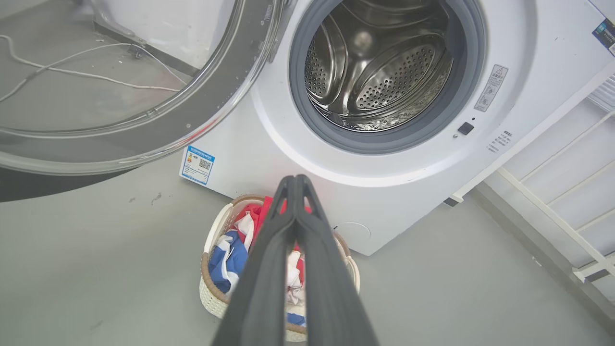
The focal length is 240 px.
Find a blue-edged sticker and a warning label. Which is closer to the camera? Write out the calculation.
Blue-edged sticker: at (197, 160), depth ≈ 58.3 cm
Warning label: at (498, 72), depth ≈ 39.8 cm
Compare the depths: 39.8 < 58.3
Answer: warning label
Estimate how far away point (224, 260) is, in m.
0.421
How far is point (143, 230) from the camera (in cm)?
52.0
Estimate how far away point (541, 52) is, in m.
0.353
